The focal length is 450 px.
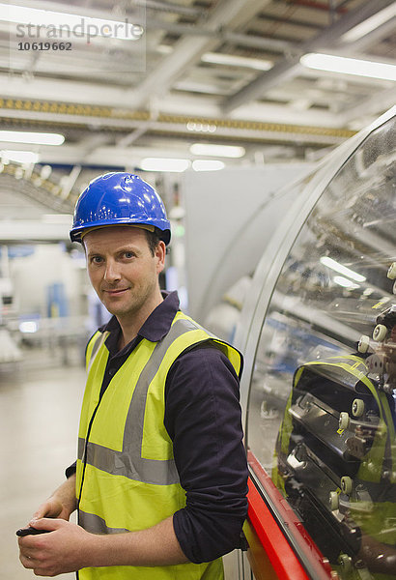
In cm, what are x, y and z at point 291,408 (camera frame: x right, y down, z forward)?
(27, 35, 131)

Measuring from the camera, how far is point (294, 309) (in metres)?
1.56

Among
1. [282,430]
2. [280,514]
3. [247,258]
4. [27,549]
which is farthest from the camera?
[247,258]

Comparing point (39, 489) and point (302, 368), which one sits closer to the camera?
point (302, 368)

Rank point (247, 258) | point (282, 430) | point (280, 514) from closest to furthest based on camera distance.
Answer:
point (280, 514)
point (282, 430)
point (247, 258)

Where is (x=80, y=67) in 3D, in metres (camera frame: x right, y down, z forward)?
(-1.00, -1.90, 3.82)

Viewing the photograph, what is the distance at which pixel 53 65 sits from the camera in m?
4.20

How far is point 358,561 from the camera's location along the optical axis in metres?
0.93

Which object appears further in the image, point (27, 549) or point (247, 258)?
point (247, 258)

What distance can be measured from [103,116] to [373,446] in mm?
4386

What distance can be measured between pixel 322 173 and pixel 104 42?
2534mm

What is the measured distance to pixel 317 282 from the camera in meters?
1.41

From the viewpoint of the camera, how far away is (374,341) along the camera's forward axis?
1027 mm

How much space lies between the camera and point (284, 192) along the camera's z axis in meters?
2.64

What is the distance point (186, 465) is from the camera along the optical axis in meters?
0.92

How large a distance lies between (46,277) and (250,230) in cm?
739

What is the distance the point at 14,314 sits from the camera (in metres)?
7.92

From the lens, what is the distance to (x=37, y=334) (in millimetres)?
8094

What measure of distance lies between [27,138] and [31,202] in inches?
100

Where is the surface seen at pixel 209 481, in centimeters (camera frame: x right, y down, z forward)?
(2, 39, 90)

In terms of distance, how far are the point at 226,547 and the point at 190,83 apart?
591cm

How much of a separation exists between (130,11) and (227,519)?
3.44 metres
